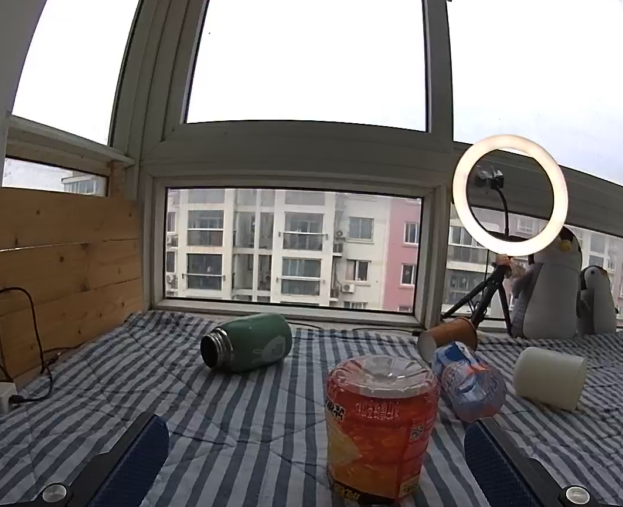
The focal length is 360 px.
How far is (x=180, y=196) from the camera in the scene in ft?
2.917

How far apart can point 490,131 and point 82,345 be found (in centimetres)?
104.7

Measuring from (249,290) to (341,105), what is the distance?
1.681 ft

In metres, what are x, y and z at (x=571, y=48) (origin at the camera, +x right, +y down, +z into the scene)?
(0.813, -0.704, 0.799)

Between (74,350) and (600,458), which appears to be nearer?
(600,458)

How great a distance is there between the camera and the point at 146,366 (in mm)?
458

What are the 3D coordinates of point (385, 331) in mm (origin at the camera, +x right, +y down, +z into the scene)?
(169, 174, 793)

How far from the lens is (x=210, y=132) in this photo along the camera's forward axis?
81.2 cm

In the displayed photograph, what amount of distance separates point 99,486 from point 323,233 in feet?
2.740

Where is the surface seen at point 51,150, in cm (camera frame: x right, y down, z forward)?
(-47.3, -21.0, 52.1)

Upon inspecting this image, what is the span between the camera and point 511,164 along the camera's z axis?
755 millimetres

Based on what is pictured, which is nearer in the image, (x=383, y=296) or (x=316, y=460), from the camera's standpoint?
(x=316, y=460)

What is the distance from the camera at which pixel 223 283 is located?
2.972 feet

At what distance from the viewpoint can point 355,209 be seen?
878mm

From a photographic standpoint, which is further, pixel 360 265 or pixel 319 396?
pixel 360 265

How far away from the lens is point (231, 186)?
2.811 feet

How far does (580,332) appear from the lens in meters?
0.737

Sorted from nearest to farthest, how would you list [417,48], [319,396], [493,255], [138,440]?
[138,440]
[319,396]
[493,255]
[417,48]

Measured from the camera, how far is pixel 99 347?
501 mm

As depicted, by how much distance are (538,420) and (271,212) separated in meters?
0.725

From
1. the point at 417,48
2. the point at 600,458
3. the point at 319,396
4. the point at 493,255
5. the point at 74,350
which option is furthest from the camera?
the point at 417,48

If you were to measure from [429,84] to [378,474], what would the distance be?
0.850m

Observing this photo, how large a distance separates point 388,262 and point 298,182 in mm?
293
